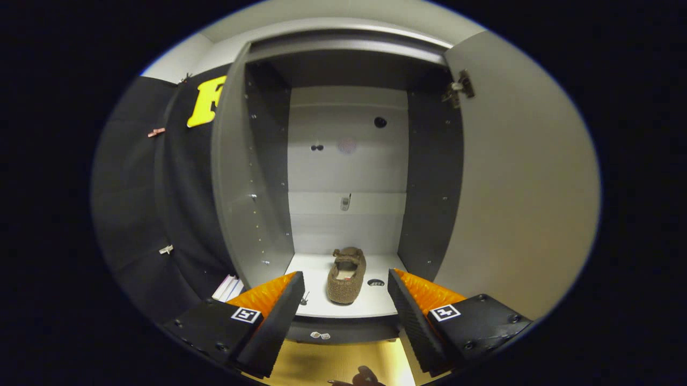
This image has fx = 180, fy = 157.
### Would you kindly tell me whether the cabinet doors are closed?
No, they are open.

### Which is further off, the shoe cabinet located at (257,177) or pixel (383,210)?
pixel (383,210)

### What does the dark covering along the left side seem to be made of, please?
Black fabric.

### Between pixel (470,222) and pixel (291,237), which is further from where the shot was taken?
pixel (291,237)

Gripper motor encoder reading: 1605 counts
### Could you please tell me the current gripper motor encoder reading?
The gripper motor encoder reads 1605 counts.

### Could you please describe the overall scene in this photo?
A wide-angle view shows an open cabinet with dark side panels and a pale back, with a brown slipper-like shoe resting on its white bottom surface. Two black gripper fingers with orange tips and printed markers reach in from the lower edge. Black fabric hangs to the left, with a yellow letter F near the top.

